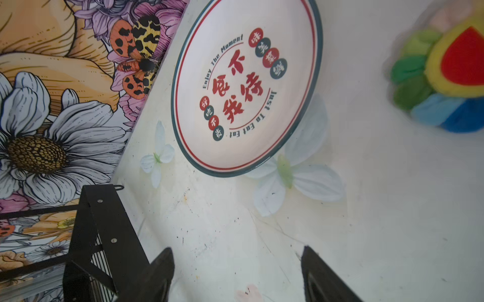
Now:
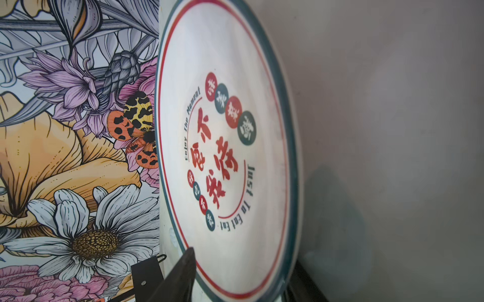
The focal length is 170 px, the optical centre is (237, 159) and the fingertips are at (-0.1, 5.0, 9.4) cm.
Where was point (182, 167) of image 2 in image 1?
[197, 93]
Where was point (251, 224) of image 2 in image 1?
[263, 128]
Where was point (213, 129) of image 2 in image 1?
[247, 66]
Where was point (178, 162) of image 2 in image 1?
[193, 89]
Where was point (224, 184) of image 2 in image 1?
[245, 104]
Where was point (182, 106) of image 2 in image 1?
[217, 44]
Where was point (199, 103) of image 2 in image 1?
[238, 46]
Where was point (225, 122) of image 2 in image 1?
[261, 63]
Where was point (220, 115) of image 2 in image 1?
[258, 58]
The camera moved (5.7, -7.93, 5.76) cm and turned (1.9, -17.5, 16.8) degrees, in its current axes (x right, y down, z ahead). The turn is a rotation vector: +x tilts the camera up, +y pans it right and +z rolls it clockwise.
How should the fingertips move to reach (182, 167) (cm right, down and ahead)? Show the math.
Same point in image 1: (197, 93)
Lens distortion: small, but non-square pixels can throw off triangulation
Estimated depth ≈ 19.2 cm
Right of the camera ≈ -6.1 cm
Down from the camera ≈ 0.8 cm
From the fingertips = (right, down, depth) - fingertips = (-6.1, 0.8, 19.2) - (-0.1, 5.0, 9.4) = (-6.0, -4.2, 9.8) cm
If I closed now, would that point be between the fingertips? no
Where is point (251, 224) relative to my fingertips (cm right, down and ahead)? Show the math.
Same point in image 1: (263, 128)
Lens distortion: small
With the camera's turn undone = (263, 128) rotated by (-1.9, 17.5, -16.8) degrees = (309, 116)
Shift in y = 116 - 224 = -108 px
Pixels from centre = 116 - 159 = -43 px
Depth = (focal length · move down - pixels from centre · move ahead) / shift = (170 · (-7.93) - (-43) · 5.76) / (-108) = (-1348.1 - (-247.68)) / (-108) = -1100.42 / (-108) = 10.2 cm
Right of the camera ≈ 0.9 cm
Down from the camera ≈ 3.6 cm
From the fingertips = (right, down, depth) - fingertips = (0.9, 3.6, 10.2) - (-0.1, 5.0, 9.4) = (1.0, -1.4, 0.8) cm
If I closed now, would that point be between the fingertips? maybe
